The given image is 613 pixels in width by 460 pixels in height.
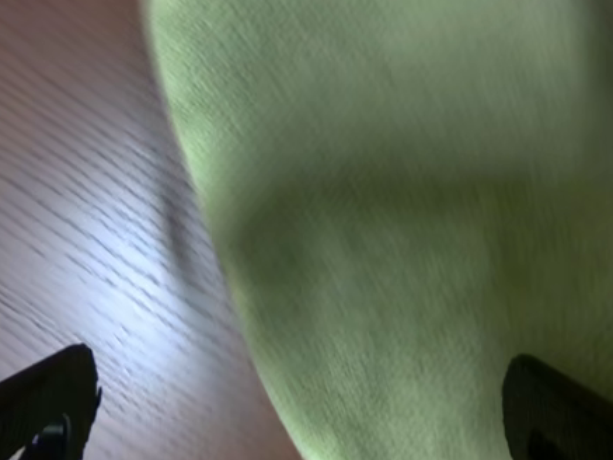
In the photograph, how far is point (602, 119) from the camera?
0.372 ft

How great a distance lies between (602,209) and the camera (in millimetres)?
117

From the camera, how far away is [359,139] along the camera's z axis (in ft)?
0.391

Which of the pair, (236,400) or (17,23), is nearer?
(17,23)

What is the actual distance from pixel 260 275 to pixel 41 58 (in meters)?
0.084

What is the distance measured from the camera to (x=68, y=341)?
0.141 meters

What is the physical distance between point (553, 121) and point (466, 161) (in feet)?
0.076

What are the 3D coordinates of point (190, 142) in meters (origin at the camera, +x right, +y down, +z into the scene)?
(-0.032, -0.024, 0.123)

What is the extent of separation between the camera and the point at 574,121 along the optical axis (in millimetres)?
114

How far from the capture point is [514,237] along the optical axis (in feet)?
0.394

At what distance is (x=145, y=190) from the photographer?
0.127 metres

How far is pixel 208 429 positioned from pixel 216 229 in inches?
2.63

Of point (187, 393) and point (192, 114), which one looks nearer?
point (192, 114)

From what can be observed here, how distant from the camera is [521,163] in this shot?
0.117m

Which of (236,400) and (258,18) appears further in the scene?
(236,400)

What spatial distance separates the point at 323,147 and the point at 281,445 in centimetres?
9.5

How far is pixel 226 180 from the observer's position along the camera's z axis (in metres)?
0.125

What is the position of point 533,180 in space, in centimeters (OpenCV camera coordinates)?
(5.8, -1.3, 11.7)

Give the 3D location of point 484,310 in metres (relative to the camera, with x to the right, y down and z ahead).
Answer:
(0.048, 0.022, 0.125)

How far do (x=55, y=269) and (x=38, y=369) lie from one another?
0.058 meters

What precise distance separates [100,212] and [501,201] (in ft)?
0.363
